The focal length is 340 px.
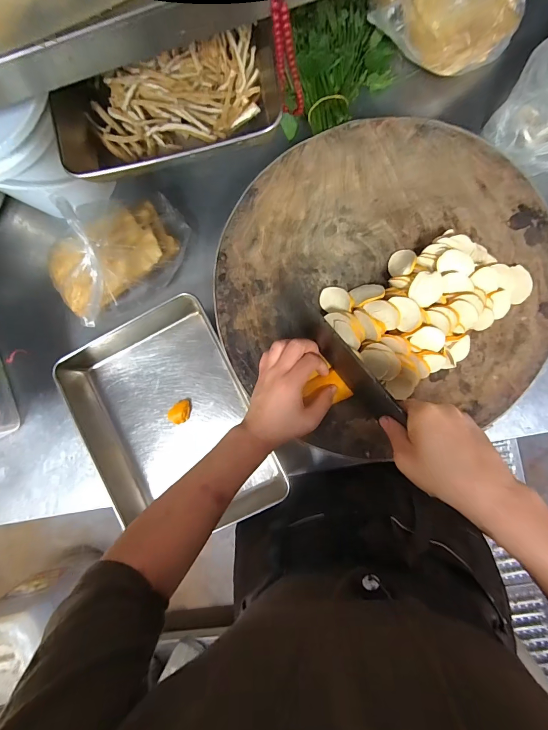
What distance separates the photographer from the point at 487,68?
1.744 feet

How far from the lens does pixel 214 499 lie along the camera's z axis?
1.213 ft

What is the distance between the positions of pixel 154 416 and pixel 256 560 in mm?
296

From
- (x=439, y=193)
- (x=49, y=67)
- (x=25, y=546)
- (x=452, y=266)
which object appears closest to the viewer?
(x=452, y=266)

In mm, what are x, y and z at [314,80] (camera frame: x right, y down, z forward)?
(60, -422, 510)

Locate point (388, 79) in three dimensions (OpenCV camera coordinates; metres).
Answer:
(0.181, -0.451, 0.543)

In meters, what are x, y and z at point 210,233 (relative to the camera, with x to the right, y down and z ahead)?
(-0.110, -0.228, 0.599)

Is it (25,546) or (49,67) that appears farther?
(25,546)

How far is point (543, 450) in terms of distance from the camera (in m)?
1.184

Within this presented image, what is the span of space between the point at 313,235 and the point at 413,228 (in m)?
0.136

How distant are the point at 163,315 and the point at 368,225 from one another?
0.367 meters

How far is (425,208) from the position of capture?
468 mm

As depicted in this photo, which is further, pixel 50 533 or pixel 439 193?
pixel 50 533

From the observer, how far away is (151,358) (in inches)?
23.11

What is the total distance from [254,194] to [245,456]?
0.365 m

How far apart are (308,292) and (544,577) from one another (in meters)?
0.378

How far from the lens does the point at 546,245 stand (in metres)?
0.449

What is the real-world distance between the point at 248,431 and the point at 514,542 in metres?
0.269

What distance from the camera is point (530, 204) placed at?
45.2 cm

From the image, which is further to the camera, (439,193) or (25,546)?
(25,546)

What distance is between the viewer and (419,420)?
320 millimetres

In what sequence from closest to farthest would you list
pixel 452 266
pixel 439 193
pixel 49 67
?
pixel 452 266 < pixel 439 193 < pixel 49 67

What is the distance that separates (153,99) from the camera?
0.431 metres
